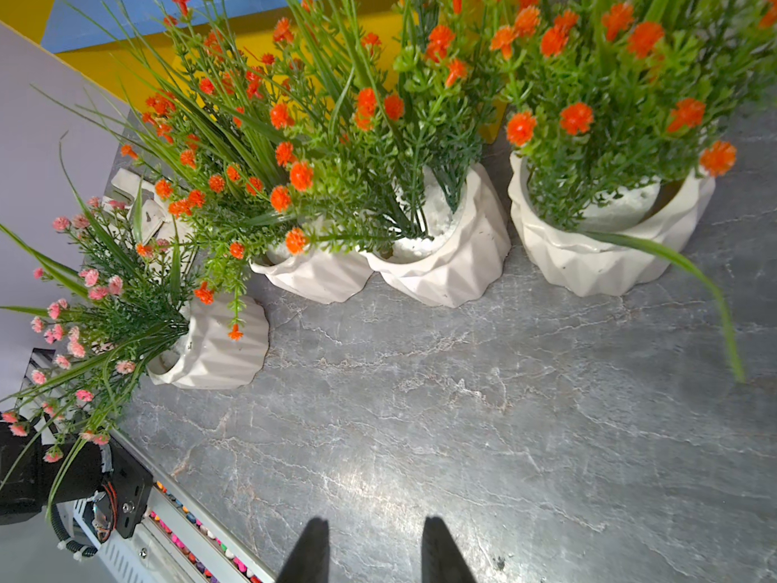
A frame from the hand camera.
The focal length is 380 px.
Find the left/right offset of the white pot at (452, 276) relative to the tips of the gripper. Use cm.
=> I'd say 4.7 centimetres right.
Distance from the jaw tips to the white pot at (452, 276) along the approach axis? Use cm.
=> Roughly 15.1 centimetres.
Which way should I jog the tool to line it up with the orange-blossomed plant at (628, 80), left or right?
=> Hmm, right.
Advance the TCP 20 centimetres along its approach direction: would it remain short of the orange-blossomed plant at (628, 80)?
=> No.
